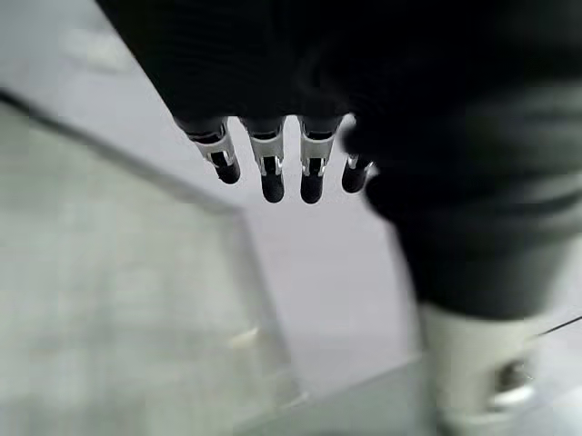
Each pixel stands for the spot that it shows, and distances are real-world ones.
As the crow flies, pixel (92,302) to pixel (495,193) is 827 millimeters.
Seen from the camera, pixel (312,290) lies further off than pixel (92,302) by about 302 millimeters.
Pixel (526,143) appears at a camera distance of 72 millimeters.
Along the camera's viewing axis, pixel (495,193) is 61 millimeters out.
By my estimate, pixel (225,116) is 71 millimeters from the camera.
